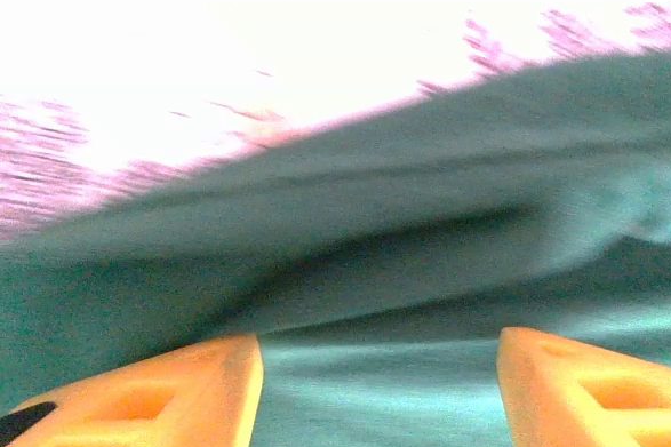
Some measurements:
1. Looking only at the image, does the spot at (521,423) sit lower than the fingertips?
Yes.
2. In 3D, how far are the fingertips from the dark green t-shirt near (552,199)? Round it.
It measures 5 centimetres.
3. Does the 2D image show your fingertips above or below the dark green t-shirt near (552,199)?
The fingertips appear below the dark green t-shirt near (552,199) in the 2D image.
